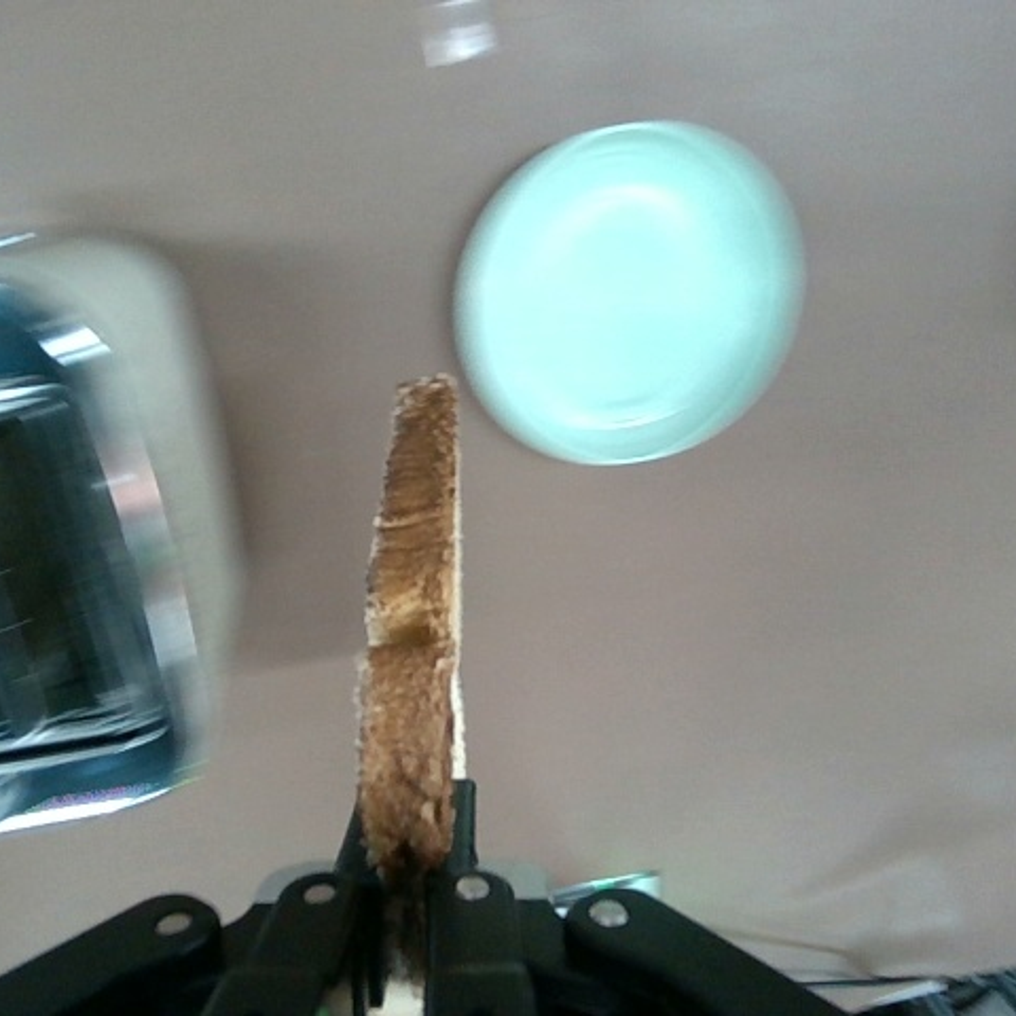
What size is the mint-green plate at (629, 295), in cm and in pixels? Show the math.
Real span ~ 19.9 cm
Edge pixels: (628, 123), (628, 462)
Span in the image = 462 - 123 = 339 px
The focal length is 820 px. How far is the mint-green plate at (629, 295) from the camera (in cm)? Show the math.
Depth = focal length * real span / span in the image = 820 * 19.9 / 339 = 48.1 cm
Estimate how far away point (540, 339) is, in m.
0.50
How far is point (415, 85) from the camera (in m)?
0.44
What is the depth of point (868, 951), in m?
0.80
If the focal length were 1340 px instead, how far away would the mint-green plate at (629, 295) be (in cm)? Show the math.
Depth = focal length * real span / span in the image = 1340 * 19.9 / 339 = 78.7 cm
